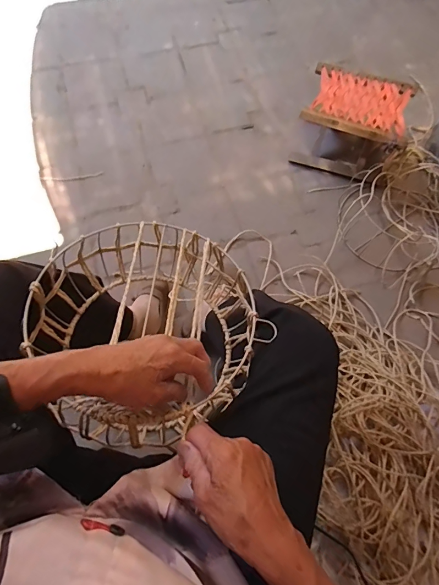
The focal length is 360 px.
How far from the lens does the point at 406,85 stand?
102.3cm

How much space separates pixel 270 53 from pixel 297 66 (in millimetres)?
132

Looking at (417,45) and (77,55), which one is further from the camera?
(417,45)

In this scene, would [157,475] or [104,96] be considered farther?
[104,96]

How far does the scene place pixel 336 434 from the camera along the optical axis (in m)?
0.748

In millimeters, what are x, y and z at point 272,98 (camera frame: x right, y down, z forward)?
(181, -668, 1252)

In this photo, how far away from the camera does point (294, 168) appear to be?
1.135 m

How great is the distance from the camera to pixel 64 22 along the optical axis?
4.464 ft

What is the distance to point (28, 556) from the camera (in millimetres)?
242

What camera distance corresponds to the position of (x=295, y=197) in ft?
3.599

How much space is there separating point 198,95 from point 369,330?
952 mm

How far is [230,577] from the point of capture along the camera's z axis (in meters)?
0.325

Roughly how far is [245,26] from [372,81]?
680mm

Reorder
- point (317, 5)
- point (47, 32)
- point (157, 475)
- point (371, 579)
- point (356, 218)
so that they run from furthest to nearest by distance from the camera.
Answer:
point (317, 5)
point (47, 32)
point (356, 218)
point (371, 579)
point (157, 475)

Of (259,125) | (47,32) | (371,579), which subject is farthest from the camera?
(47,32)

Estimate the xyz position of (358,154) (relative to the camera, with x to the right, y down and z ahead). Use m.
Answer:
(0.443, -0.439, 1.153)

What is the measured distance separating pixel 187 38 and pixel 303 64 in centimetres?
44.3

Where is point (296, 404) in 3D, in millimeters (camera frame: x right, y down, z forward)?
(88, 128, 412)

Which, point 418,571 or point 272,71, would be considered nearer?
point 418,571

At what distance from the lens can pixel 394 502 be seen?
28.25 inches

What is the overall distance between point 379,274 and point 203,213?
519mm

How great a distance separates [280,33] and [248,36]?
0.395 ft

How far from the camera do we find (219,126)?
3.932ft
